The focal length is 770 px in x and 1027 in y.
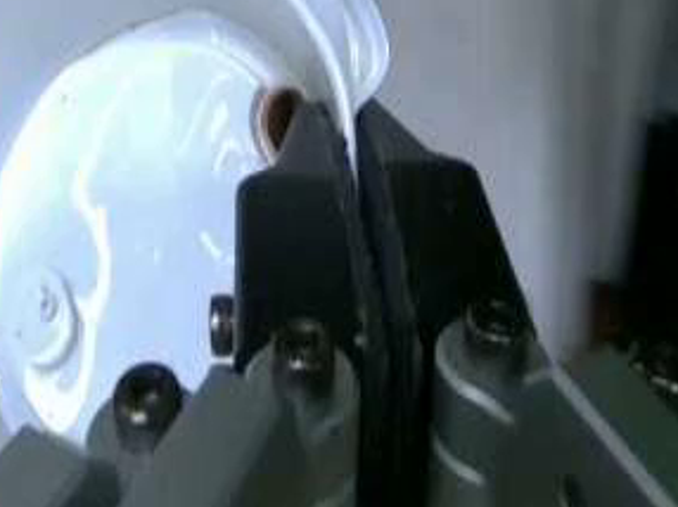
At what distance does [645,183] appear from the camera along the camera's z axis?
0.87m

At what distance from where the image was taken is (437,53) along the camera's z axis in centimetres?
56.0

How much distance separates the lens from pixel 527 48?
1.787 ft

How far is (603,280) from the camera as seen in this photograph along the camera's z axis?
83.9 centimetres
